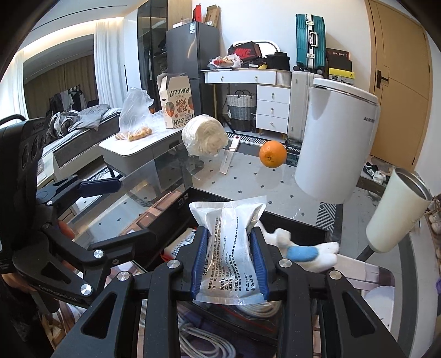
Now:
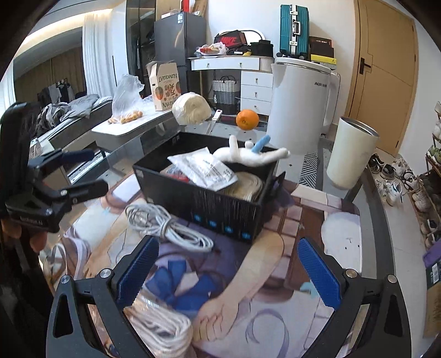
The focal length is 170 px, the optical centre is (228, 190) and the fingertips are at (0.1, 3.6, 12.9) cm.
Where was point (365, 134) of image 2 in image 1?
[418, 197]
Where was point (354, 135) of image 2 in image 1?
[405, 196]
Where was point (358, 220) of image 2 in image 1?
[393, 293]
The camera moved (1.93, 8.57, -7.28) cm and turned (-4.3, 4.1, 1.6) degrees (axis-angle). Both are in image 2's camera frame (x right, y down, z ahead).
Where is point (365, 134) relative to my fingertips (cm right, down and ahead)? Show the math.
Match in image 1: (418, 197)
Lens distortion: too large to triangulate
Estimated depth: about 19.0 cm
Right of the camera: about 21.4 cm
Down from the camera: about -8.8 cm
From the fingertips = (right, down, depth) - fingertips = (21.4, -8.8, 19.0) - (0.1, 3.6, 12.9) = (21.3, -12.4, 6.1) cm
Between the fingers? no
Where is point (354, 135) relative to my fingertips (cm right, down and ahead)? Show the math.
Match in image 1: (405, 196)
Lens distortion: too large to triangulate
Estimated depth: about 20.6 cm
Right of the camera: about 20.1 cm
Down from the camera: about -9.0 cm
From the fingertips = (right, down, depth) - fingertips = (20.1, -9.0, 20.6) - (0.1, 3.6, 12.9) = (20.0, -12.6, 7.7) cm
Between the fingers? no
